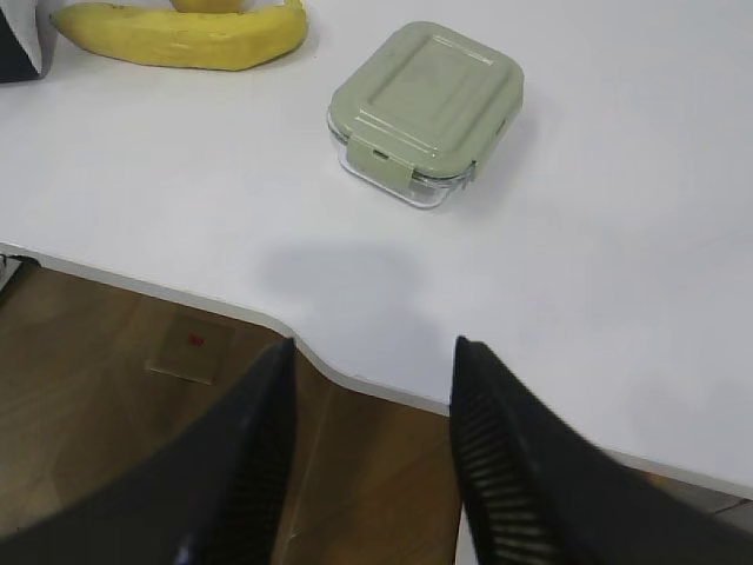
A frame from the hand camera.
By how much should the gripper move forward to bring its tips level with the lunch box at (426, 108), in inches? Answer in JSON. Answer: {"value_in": 11.4}
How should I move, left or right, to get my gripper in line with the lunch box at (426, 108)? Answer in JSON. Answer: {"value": "right"}
